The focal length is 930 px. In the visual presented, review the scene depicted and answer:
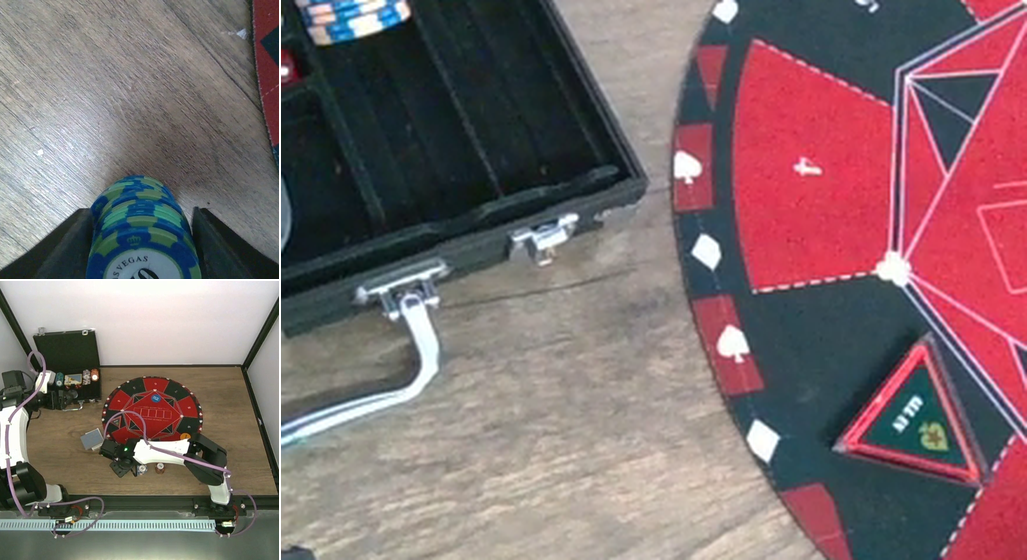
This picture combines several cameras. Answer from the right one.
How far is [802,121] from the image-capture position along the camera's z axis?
1.428ft

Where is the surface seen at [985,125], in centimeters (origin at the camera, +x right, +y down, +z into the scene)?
(17.1, -7.9, 45.9)

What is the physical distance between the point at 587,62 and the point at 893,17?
16.8 cm

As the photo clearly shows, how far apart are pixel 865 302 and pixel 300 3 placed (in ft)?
0.859

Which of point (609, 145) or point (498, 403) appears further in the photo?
point (609, 145)

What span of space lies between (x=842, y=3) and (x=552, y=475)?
0.930ft

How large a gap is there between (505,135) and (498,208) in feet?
0.193

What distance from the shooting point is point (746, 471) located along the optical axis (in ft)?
1.195

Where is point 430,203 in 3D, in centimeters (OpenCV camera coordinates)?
(-8.7, -3.0, 37.3)

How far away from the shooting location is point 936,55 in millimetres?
471

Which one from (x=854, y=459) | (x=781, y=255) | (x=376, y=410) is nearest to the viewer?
(x=376, y=410)

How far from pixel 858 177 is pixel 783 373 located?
10.8cm

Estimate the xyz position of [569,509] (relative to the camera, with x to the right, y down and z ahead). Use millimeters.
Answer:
(-30, 84, 345)

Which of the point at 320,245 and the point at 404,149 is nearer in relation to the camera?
the point at 320,245

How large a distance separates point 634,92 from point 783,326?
0.419ft

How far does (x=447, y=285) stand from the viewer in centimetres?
37.1

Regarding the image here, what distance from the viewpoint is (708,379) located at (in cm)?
37.7

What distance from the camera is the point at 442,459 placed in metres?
0.344

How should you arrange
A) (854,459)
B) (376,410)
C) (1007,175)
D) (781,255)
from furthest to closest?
1. (1007,175)
2. (781,255)
3. (854,459)
4. (376,410)

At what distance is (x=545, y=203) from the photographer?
35.6 centimetres

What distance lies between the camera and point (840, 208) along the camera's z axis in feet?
1.379

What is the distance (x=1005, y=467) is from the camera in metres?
0.385

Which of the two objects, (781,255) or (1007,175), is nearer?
(781,255)
